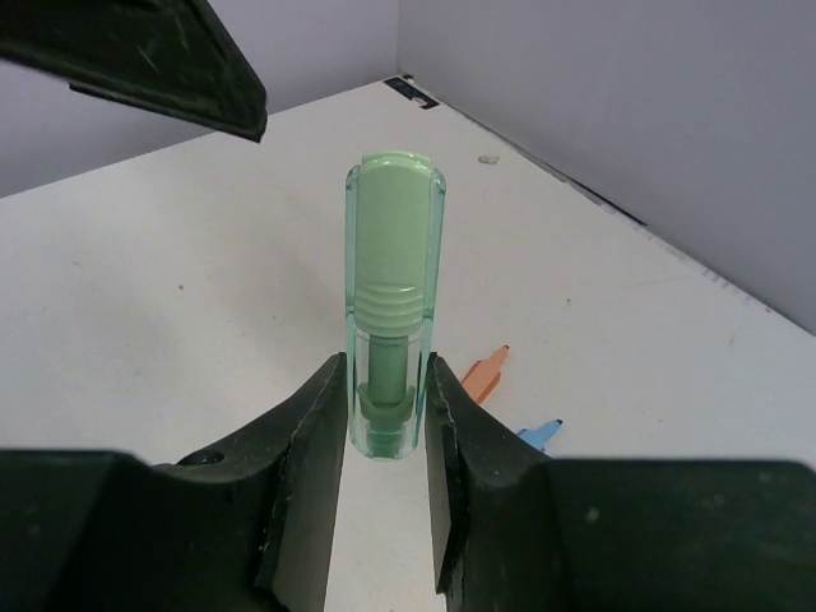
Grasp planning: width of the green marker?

25 millimetres

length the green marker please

86 millimetres

